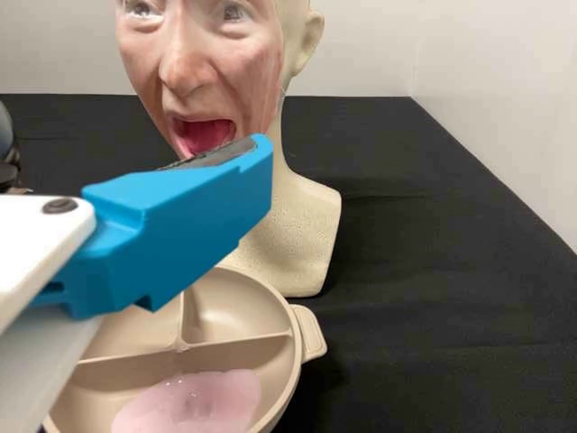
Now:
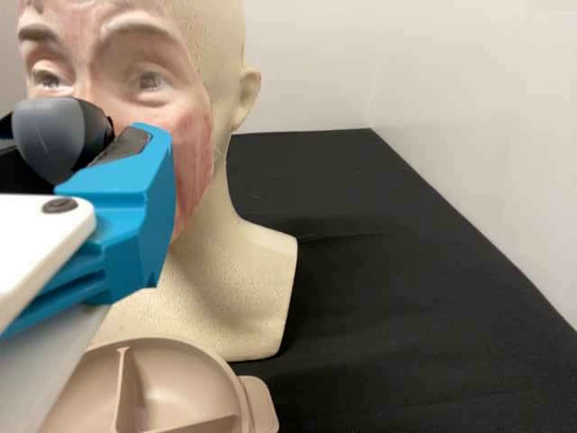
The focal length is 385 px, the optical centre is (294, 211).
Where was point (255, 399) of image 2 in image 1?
[305, 324]
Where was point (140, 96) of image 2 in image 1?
[223, 28]
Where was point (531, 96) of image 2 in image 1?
out of view
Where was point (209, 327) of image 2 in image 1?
[258, 264]
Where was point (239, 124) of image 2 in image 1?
[299, 69]
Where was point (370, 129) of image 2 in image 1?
[410, 98]
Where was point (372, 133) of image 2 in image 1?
[413, 102]
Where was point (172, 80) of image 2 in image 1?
[253, 13]
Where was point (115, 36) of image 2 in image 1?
out of view
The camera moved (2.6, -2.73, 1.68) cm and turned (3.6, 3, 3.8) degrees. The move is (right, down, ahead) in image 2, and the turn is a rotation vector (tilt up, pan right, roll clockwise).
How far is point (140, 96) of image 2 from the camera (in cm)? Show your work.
Same point in image 1: (223, 28)
Lens distortion: small
Corrected for the turn = (223, 28) rotated by (-3.6, -3, -3.8) degrees = (193, 61)
Disparity in x = 193 - 140 = 53 px
Pixels from centre = 193 - 294 = -101 px
Depth = (focal length × move right - pixels from centre × move ahead) / disparity = (385 × 2.6 - (-101) × 1.68) / 53 = (1001 - (-169.68)) / 53 = 1170.68 / 53 = 22.1 cm
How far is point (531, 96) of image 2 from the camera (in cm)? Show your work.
Same point in image 1: out of view, so can't triangulate
Estimated depth ≈ 42.5 cm
